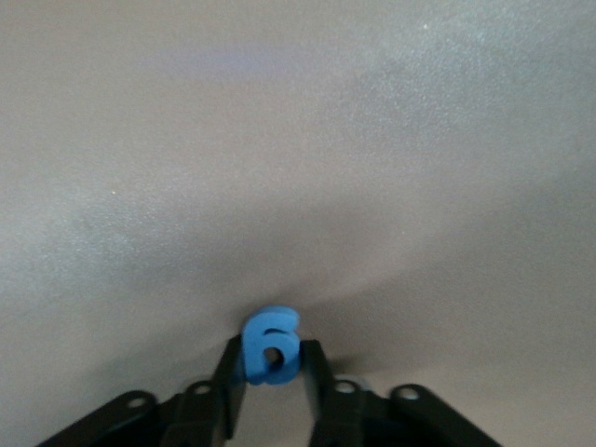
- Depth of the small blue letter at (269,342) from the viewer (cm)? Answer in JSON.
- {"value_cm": 14.7}
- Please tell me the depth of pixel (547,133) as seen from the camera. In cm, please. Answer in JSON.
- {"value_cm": 13.8}
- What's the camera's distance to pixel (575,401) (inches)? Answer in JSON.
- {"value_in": 6.1}
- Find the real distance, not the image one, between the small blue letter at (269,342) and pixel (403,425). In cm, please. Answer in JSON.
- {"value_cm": 6.3}
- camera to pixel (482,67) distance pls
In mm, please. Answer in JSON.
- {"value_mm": 135}
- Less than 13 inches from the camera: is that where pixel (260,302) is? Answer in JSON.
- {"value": true}
